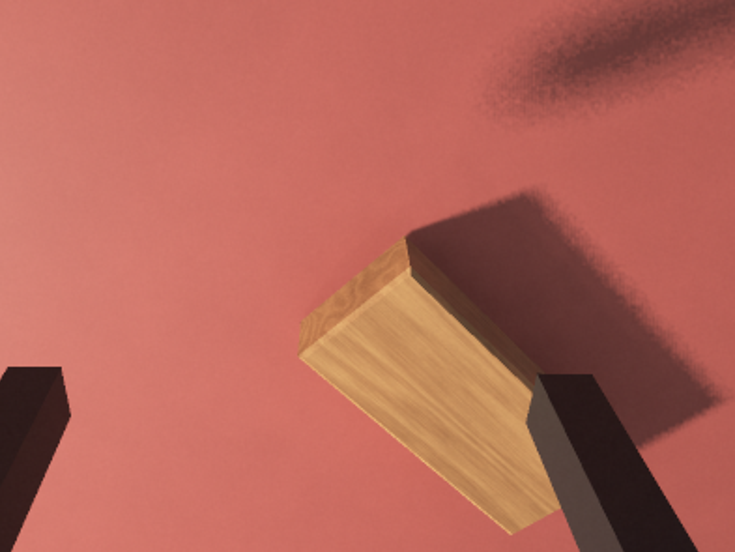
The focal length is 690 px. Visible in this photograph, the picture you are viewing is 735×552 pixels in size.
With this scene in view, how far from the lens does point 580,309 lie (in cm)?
19.1

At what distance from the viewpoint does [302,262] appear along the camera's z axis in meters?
0.18

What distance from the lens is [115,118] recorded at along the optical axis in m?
0.16

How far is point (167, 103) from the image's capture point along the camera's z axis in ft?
0.53

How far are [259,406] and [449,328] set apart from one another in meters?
0.07

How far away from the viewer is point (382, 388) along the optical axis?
0.584ft

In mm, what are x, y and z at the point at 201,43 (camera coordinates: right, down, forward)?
(-37, -52, 154)

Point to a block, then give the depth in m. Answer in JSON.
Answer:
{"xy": [434, 380], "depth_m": 0.177}

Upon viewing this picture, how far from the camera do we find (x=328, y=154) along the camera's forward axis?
0.550 feet

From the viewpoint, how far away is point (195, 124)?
163mm

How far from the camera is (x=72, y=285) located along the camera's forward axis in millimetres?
182

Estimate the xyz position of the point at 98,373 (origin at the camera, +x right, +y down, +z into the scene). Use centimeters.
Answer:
(-8.0, 2.9, 19.7)
